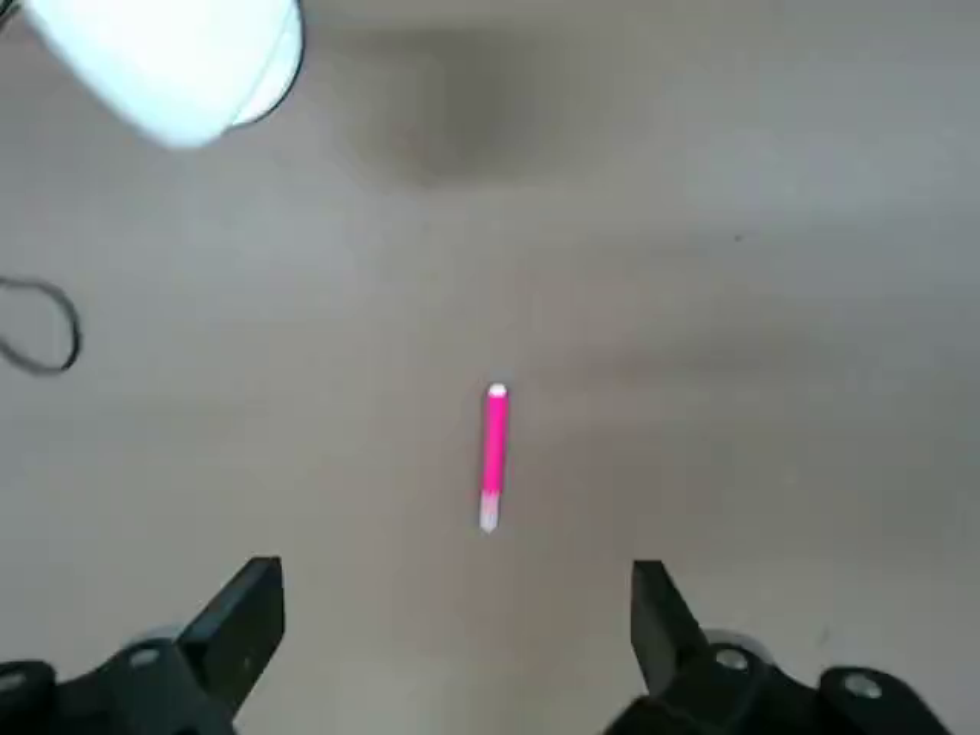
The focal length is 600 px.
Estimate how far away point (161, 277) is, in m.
0.49
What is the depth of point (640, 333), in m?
0.50
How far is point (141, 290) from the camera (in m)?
0.49
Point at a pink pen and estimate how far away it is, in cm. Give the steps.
Location: (493, 458)
Edges: (490, 532), (497, 383)
Span in pixels = √((497 − 490)² + (532 − 383)²) = 149 px
Physical span ≈ 13.8 cm
Distance from the camera = focal length × physical span ÷ span in pixels = 600 × 13.8 ÷ 149 = 55.6 cm
